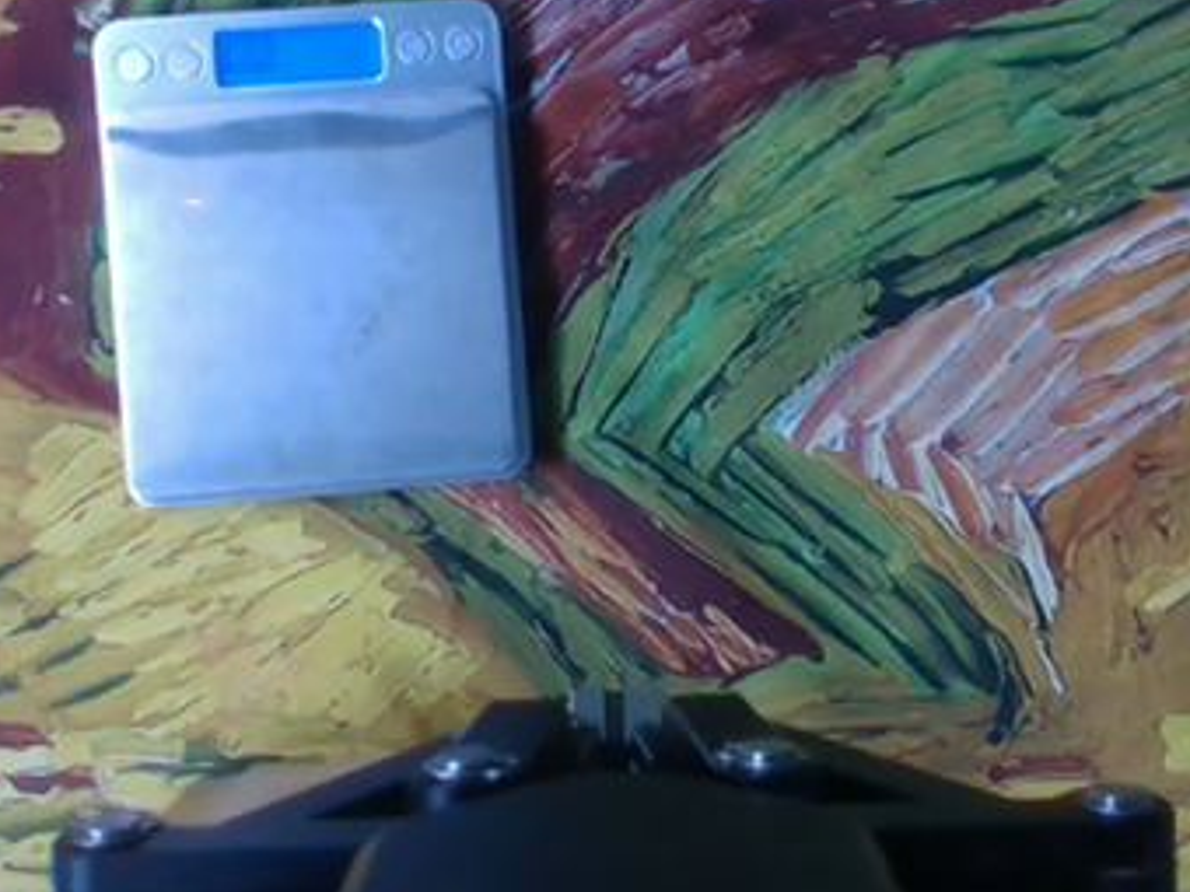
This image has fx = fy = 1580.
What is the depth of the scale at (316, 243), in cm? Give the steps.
True size ≈ 12.2 cm
Edges: (295, 10), (331, 494)
Size in pixels = √((331 - 295)² + (494 - 10)²) = 485 px
Depth = focal length · true size / size in pixels = 1580 · 12.2 / 485 = 39.7 cm
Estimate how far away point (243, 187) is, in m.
0.394
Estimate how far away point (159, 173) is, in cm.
39.4
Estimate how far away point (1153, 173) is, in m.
0.410
